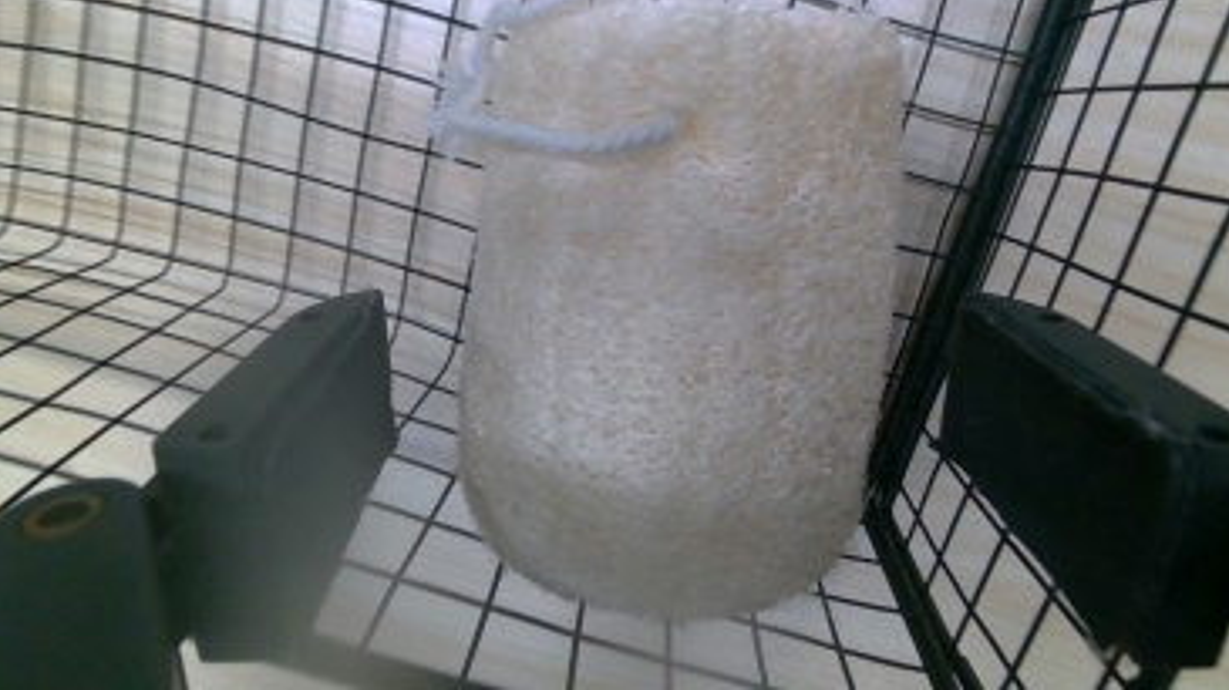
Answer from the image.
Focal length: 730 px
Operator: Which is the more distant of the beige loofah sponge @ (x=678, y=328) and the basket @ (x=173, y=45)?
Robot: The basket
